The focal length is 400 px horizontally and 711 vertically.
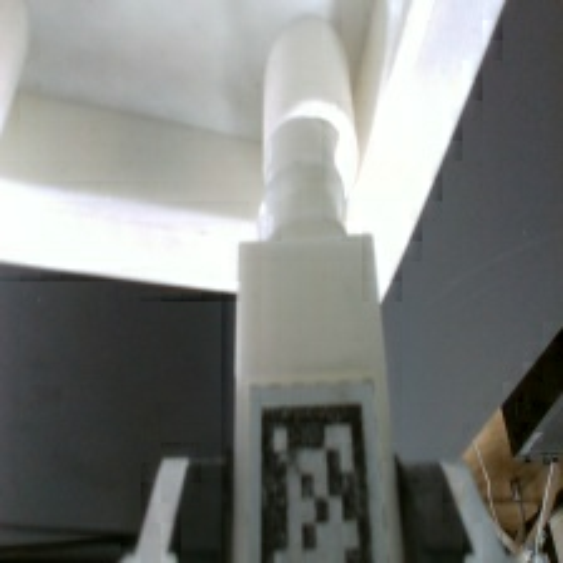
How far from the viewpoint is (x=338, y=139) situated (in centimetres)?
12.7

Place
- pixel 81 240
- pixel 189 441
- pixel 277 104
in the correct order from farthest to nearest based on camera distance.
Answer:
pixel 189 441 → pixel 81 240 → pixel 277 104

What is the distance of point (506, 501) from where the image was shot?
86.23 inches

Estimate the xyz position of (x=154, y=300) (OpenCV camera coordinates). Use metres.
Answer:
(-0.071, 0.007, 0.216)

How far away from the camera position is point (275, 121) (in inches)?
4.98

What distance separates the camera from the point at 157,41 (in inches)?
5.65

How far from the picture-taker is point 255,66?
5.91 inches

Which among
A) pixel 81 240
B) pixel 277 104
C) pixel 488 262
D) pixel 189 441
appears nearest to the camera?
pixel 277 104

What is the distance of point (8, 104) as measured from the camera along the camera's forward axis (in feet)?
0.43

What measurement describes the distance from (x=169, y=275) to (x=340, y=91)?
7.9 cm

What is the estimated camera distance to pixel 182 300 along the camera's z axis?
0.22 meters

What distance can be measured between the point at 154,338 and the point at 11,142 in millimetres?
105

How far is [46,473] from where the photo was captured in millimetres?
307

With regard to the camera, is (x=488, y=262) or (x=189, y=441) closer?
(x=488, y=262)

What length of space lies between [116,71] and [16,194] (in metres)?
0.04

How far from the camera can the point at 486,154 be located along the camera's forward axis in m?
0.18

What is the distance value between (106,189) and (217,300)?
3.45 inches

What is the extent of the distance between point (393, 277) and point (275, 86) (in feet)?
0.38

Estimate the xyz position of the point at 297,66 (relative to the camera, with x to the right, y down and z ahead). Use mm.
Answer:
(4, -38, 128)

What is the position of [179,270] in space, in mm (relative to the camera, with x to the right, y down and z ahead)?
(-42, -2, 159)

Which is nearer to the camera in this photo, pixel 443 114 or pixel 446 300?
pixel 443 114

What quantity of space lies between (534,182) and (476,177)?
0.03 metres

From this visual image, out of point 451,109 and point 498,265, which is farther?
point 498,265
